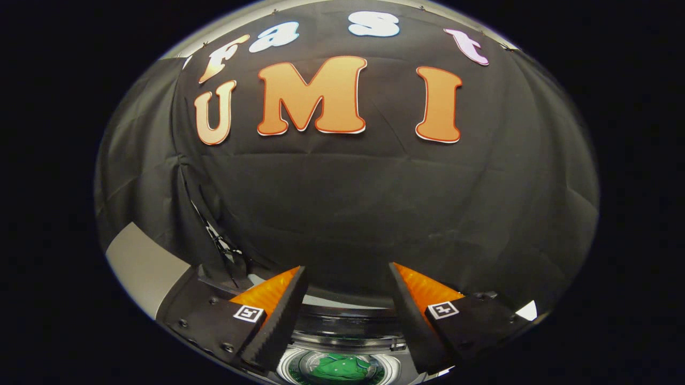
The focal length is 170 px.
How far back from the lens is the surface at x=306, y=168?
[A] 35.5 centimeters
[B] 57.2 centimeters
[B]
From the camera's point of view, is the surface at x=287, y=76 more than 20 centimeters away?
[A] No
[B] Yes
[B]
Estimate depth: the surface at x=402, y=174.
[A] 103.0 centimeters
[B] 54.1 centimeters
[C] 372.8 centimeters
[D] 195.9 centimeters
[B]
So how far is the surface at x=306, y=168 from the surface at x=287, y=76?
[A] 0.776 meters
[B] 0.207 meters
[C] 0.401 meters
[C]
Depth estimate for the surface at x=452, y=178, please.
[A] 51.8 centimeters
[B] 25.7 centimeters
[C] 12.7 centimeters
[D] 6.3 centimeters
[A]
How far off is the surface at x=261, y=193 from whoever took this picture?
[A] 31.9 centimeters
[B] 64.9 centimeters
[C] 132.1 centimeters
[B]
